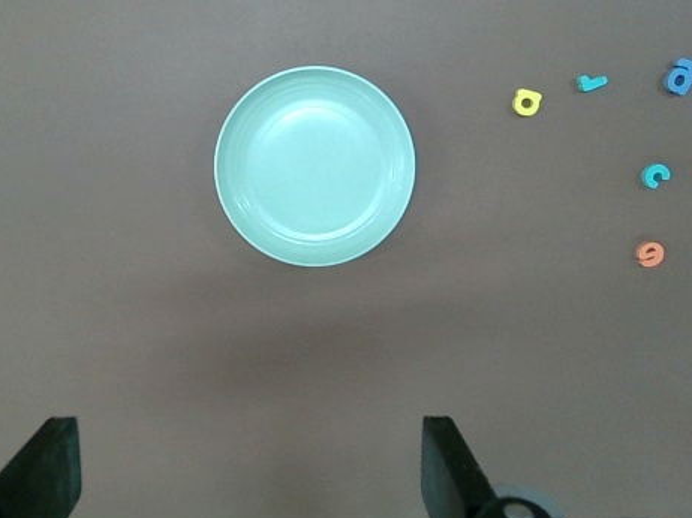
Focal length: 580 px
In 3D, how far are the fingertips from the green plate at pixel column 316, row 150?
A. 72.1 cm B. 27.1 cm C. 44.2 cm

C

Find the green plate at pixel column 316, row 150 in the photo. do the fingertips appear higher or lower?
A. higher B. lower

B

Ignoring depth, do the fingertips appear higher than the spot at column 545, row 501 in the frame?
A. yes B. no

A

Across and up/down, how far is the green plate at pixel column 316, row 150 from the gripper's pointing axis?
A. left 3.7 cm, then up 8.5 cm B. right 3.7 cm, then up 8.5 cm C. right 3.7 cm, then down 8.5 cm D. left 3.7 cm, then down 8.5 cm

B

